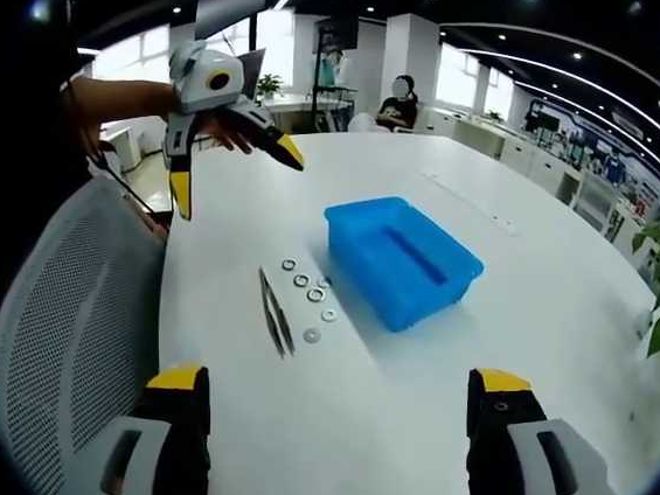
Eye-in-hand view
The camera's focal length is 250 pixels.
how much farther the point at column 422, row 126 is than the point at column 171, row 251 ... 3046 mm
less depth (the point at column 467, row 89 vs the point at column 488, row 231) ... the point at column 488, row 231
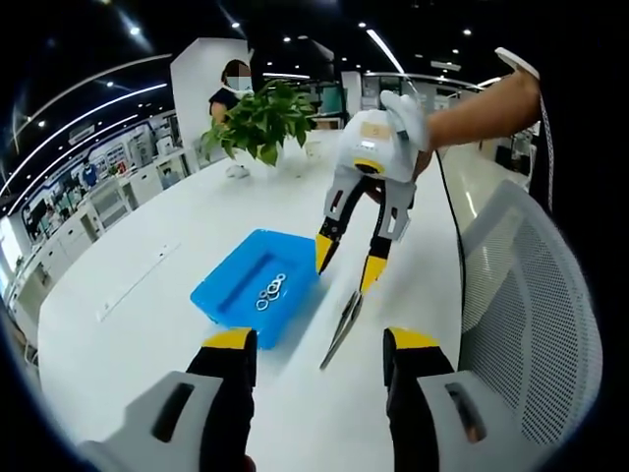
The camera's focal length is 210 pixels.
less depth (the point at column 336, row 241 vs the point at column 396, row 77) ... the point at column 336, row 241
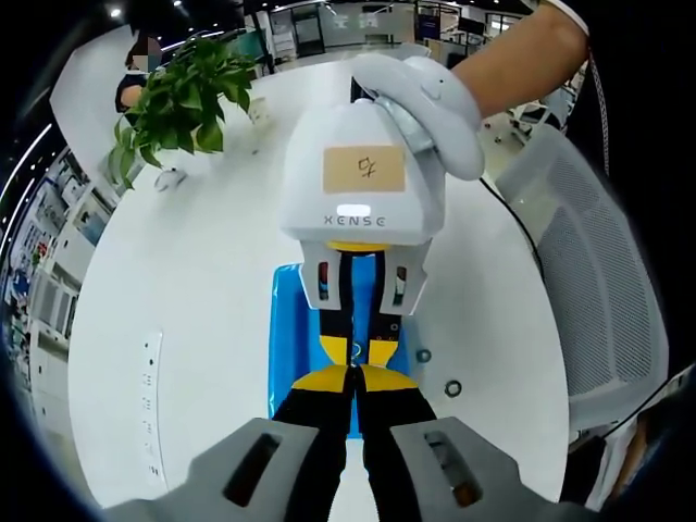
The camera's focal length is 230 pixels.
less depth (the point at column 297, row 270 vs the point at column 408, row 110) ... the point at column 408, row 110
